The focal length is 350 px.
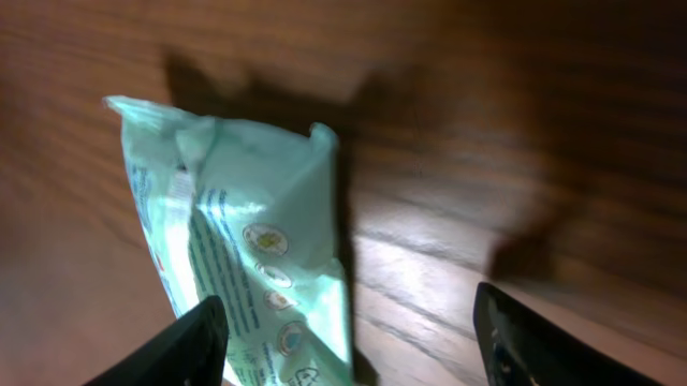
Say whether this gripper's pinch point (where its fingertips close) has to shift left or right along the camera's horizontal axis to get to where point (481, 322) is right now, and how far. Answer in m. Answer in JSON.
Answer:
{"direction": "right", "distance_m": 0.036}

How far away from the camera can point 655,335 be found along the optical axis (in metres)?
0.085

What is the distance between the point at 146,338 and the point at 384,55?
213mm

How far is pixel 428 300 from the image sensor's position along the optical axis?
110 millimetres

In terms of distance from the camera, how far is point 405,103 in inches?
3.56

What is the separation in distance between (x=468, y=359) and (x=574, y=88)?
0.086m

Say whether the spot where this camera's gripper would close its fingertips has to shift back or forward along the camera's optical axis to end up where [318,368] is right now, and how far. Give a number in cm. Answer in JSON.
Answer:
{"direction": "forward", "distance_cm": 2.7}

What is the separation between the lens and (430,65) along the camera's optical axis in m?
0.084

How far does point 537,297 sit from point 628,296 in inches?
0.78

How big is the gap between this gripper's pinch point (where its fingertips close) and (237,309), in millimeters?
34

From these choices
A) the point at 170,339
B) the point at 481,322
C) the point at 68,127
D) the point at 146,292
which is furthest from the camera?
the point at 146,292

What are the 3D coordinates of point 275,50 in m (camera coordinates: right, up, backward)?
(-0.019, 0.041, -0.101)

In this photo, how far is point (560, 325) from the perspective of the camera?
0.308 feet

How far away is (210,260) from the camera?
4.05 inches

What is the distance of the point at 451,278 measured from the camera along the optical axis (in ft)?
0.339

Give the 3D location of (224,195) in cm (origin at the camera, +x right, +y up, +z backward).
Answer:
(-3.2, -0.1, -9.6)

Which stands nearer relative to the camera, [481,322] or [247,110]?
[481,322]

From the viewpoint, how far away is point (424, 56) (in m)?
0.084

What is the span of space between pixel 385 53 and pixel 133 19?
9.3cm

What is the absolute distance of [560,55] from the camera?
0.238 feet

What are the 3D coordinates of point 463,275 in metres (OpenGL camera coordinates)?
(0.036, -0.024, -0.101)

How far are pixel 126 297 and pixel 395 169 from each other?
0.608 feet

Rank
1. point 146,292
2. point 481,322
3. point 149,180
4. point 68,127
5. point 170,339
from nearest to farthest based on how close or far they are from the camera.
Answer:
point 170,339
point 481,322
point 149,180
point 68,127
point 146,292

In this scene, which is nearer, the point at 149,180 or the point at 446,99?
the point at 446,99

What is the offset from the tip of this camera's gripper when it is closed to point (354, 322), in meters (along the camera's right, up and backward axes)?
(0.005, -0.013, -0.033)

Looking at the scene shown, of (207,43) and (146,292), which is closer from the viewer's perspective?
(207,43)

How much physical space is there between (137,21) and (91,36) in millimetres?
28
